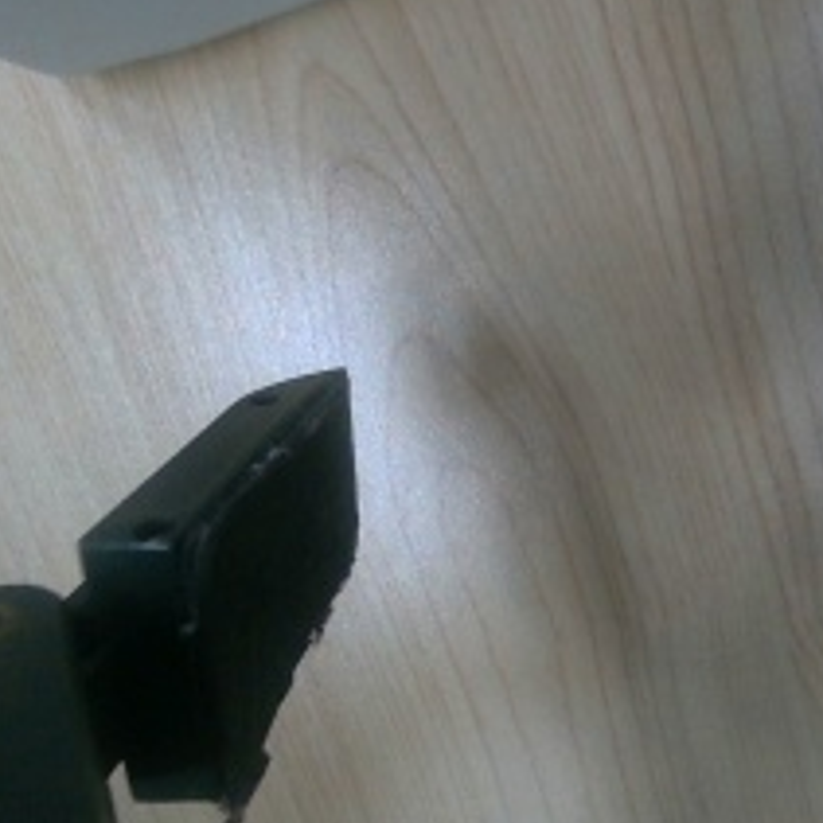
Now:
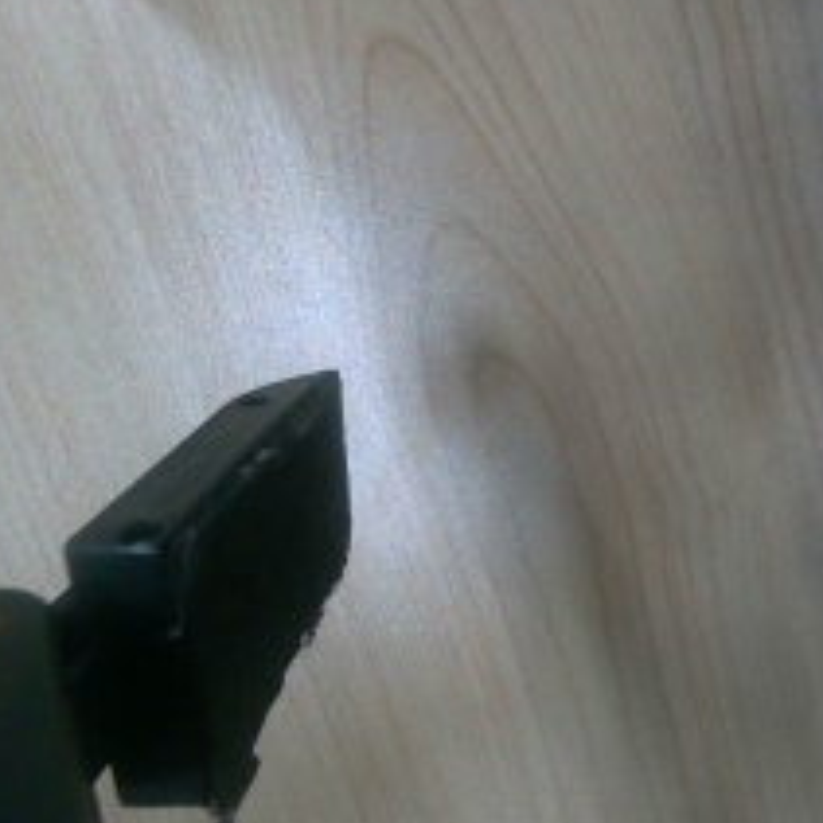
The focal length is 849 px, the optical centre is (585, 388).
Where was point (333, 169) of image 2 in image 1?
[300, 286]
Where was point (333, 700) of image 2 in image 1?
[308, 789]
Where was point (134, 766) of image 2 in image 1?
on the gripper
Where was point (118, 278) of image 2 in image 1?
[93, 392]
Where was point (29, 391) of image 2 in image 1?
[7, 501]
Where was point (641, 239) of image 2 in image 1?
[599, 350]
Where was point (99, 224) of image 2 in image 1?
[73, 340]
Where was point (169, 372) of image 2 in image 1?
hidden
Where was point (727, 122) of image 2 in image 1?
[681, 238]
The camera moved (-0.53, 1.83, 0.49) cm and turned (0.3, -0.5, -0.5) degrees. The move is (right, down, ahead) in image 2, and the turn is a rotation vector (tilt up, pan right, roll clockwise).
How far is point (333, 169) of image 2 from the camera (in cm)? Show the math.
In image 1: (300, 286)
Lens distortion: small
Corrected for the turn = (300, 286) rotated by (-0.3, 0.5, 0.5) degrees = (309, 288)
Disparity in y = 288 - 169 = 119 px
Pixels from centre = 288 - 388 = -100 px
Depth = (focal length * move down - pixels from centre * move ahead) / disparity = (849 * 1.83 - (-100) * 0.49) / 119 = (1553.67 - (-49)) / 119 = 1602.67 / 119 = 13.5 cm
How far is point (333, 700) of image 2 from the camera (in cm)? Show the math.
In image 1: (308, 789)
Lens distortion: small
Corrected for the turn = (308, 789) rotated by (-0.3, 0.5, 0.5) degrees = (312, 791)
Disparity in y = 791 - 700 = 91 px
Pixels from centre = 791 - 388 = 403 px
Depth = (focal length * move down - pixels from centre * move ahead) / disparity = (849 * 1.83 - 403 * 0.49) / 91 = (1553.67 - 197.47) / 91 = 1356.2 / 91 = 14.9 cm
